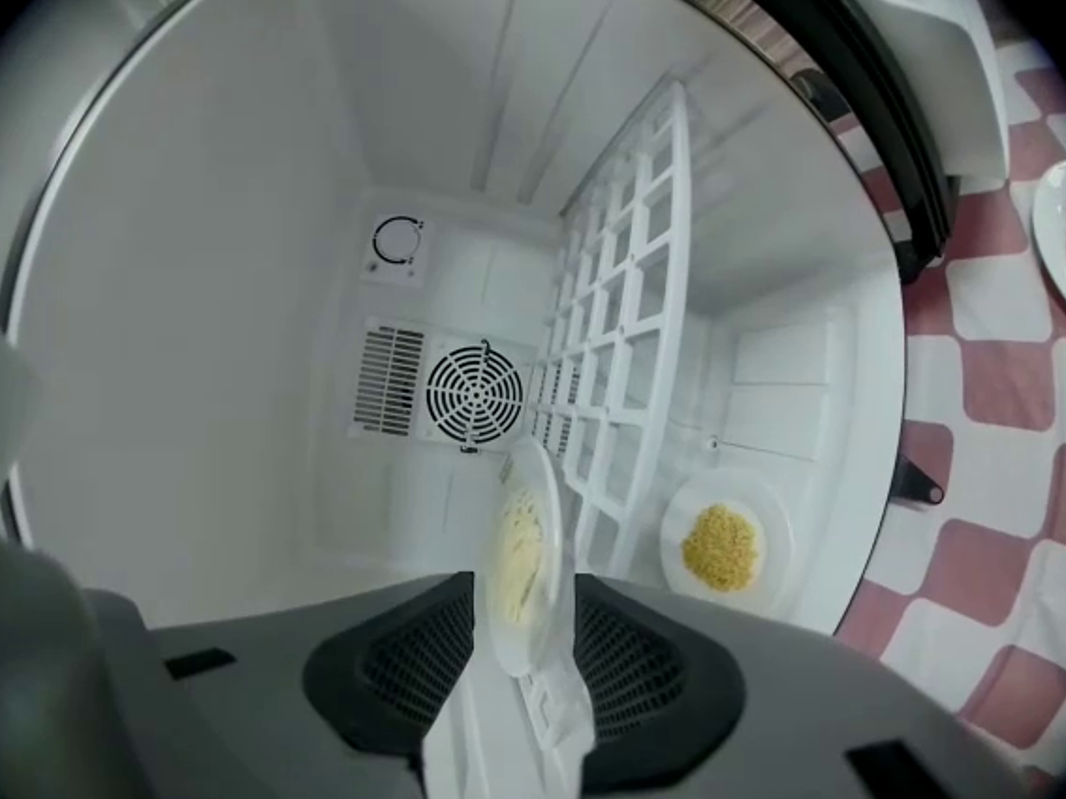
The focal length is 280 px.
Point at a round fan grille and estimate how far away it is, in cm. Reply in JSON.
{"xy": [474, 390], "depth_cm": 22.5}
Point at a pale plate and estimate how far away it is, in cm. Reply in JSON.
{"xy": [741, 491], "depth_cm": 22.6}
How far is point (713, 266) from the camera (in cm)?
21.2
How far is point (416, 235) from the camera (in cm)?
20.4
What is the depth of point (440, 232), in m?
0.21
